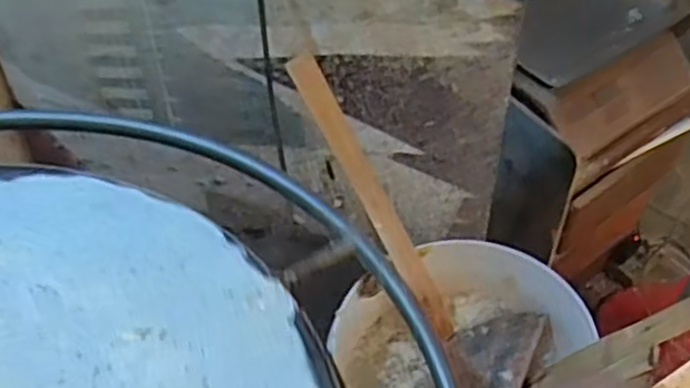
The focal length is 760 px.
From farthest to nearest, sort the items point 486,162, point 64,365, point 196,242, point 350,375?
1. point 486,162
2. point 350,375
3. point 196,242
4. point 64,365

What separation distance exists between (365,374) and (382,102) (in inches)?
12.73

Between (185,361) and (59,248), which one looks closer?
(185,361)

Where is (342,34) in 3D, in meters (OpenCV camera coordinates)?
(0.000, -0.174, 0.874)

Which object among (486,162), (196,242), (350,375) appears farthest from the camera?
(486,162)

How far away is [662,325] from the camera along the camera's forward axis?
0.699 meters

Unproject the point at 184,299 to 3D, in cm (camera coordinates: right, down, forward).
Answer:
(-12.6, 8.5, 62.1)

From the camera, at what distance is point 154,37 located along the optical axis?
0.928 meters

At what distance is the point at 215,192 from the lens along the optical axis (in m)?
1.069

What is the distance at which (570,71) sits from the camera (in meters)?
1.359

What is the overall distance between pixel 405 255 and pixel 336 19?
0.269m

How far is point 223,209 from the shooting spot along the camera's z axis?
3.528 ft

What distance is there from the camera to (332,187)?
40.66 inches

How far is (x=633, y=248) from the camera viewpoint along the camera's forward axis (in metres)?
1.654

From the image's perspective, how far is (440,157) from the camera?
0.962 metres

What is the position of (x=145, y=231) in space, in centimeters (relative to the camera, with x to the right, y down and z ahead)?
(-16.7, 3.4, 66.9)

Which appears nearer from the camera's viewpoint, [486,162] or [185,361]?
[185,361]

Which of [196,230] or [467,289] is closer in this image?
[196,230]

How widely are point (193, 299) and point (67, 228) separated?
136 millimetres

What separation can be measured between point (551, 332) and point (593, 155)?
1.492ft

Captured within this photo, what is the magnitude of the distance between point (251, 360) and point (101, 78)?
0.509m

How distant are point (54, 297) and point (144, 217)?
3.90 inches

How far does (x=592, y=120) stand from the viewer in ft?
4.057
